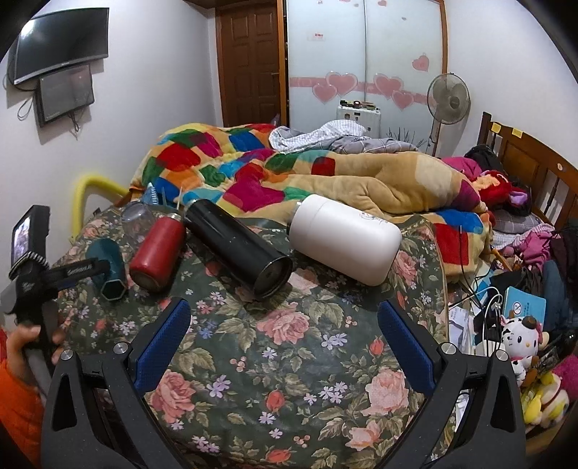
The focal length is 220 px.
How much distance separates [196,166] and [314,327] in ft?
2.279

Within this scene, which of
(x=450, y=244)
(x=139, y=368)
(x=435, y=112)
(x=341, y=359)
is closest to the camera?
(x=139, y=368)

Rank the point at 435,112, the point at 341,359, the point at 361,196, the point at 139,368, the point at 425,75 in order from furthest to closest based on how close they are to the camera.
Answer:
the point at 425,75
the point at 435,112
the point at 361,196
the point at 341,359
the point at 139,368

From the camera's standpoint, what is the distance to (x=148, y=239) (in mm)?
285

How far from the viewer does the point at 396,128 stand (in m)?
1.711

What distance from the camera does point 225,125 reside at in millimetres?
2614

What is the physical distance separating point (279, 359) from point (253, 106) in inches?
111.03

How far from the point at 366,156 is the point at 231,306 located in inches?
23.70

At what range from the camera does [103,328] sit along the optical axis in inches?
9.16

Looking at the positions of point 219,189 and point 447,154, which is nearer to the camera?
point 219,189

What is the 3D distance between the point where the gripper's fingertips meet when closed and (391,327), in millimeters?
64

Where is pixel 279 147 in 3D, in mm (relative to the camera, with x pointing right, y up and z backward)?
(-12, 410, -942)

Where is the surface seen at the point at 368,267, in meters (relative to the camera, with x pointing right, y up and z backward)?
(0.098, -0.033, -0.239)

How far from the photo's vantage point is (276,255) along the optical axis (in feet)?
0.817

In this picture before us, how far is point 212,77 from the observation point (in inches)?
86.17

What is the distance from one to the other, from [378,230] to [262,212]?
0.348 m

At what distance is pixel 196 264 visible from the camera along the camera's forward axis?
12.68 inches

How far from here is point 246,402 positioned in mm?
178

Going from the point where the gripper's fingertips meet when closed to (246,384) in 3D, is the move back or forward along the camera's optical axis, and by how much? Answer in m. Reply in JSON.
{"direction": "forward", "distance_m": 0.065}

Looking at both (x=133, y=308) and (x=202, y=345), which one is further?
(x=133, y=308)

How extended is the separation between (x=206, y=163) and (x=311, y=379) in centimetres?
78.7

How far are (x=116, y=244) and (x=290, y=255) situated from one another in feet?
0.966

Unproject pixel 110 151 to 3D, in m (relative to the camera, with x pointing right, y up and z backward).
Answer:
(-1.171, 0.598, -1.105)

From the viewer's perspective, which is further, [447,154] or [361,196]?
[447,154]

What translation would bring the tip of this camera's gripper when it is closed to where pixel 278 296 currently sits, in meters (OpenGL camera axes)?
(-0.005, -0.036, -0.147)

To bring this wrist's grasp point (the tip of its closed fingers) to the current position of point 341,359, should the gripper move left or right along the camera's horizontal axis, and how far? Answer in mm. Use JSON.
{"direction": "right", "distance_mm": 63}

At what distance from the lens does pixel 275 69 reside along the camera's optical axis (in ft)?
6.692
